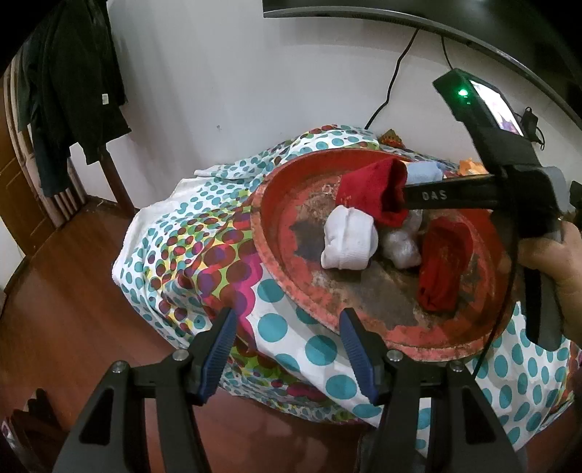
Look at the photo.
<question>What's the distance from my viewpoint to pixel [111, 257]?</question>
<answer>It's 103.3 centimetres away.</answer>
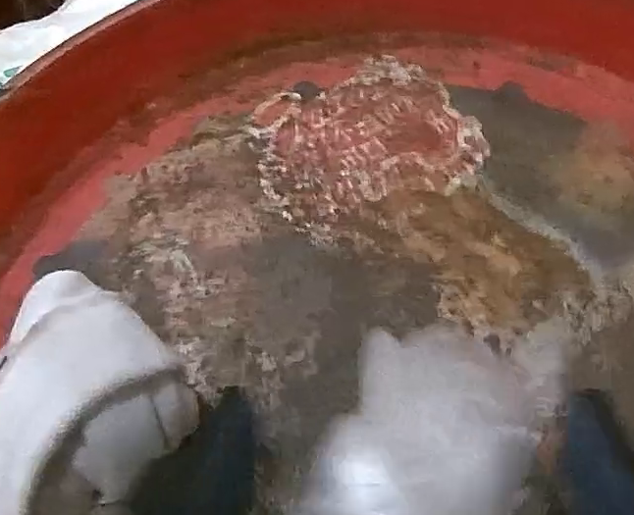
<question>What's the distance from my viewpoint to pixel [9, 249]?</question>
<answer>It's 18.0 centimetres away.</answer>
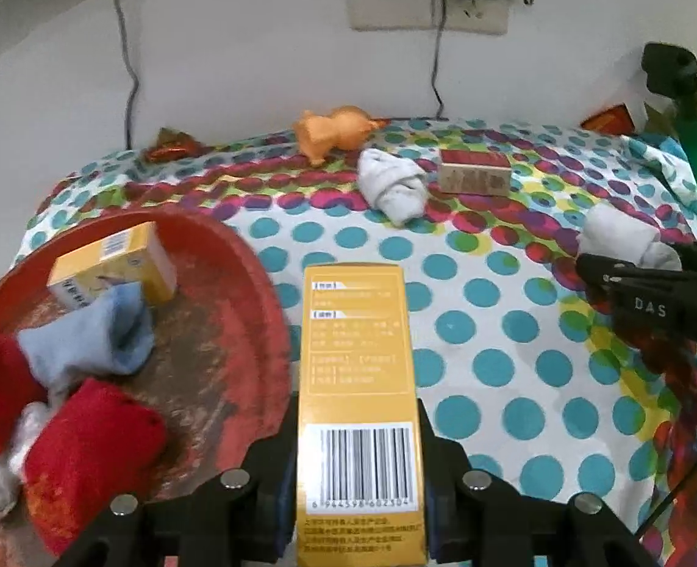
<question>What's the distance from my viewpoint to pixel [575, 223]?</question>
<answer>It's 25.1 centimetres away.</answer>
